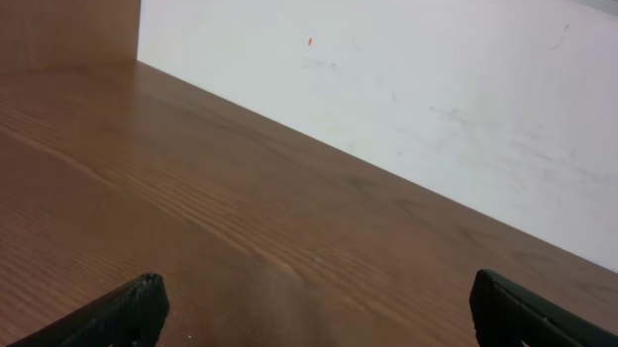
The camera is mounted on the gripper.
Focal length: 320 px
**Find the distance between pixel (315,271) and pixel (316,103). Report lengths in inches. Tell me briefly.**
Estimated: 14.2 inches.

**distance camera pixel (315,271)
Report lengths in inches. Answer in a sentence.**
The depth is 13.5 inches.

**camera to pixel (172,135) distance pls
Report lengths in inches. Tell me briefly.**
Estimated at 19.0 inches.

